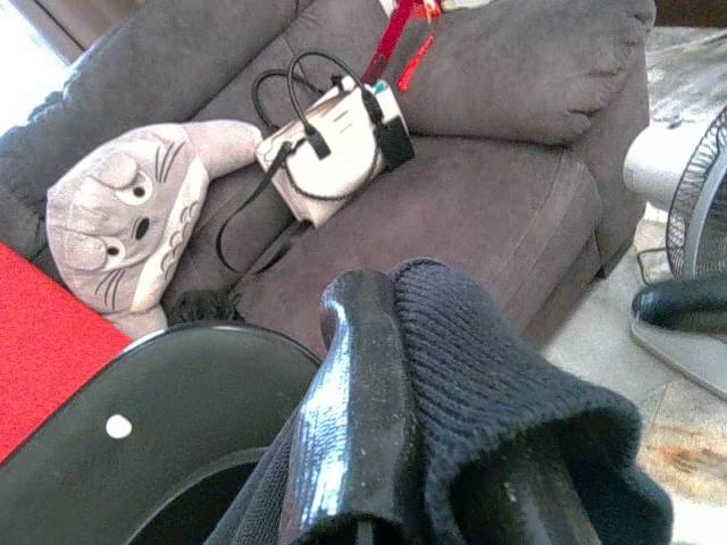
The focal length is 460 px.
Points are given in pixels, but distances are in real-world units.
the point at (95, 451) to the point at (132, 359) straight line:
8.2 centimeters
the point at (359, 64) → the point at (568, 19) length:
45.5 centimeters
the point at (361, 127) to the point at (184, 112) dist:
37.1 centimeters
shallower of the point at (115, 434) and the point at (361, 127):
the point at (115, 434)
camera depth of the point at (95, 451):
39.8 centimeters
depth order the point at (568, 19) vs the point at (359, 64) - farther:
the point at (359, 64)
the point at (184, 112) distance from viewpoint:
93.8 centimeters
